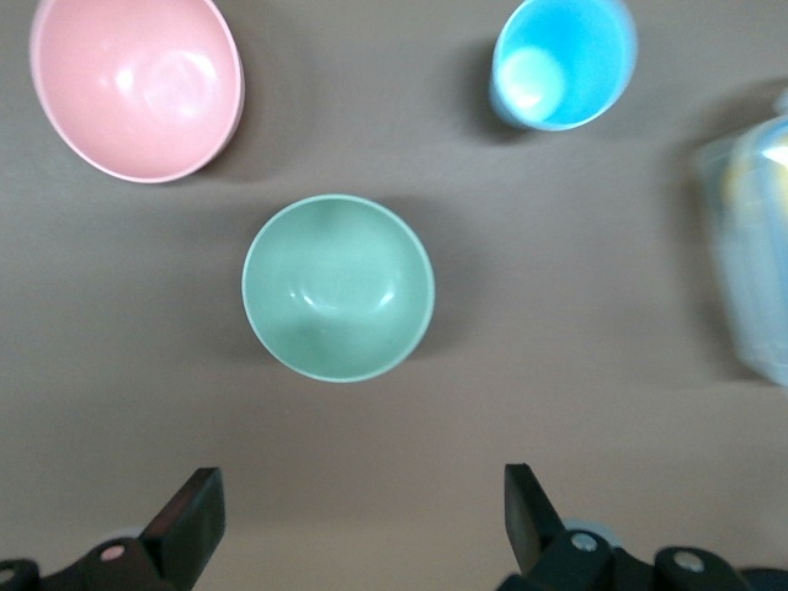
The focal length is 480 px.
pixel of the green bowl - (336, 286)
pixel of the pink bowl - (134, 86)
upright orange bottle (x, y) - no upright orange bottle visible
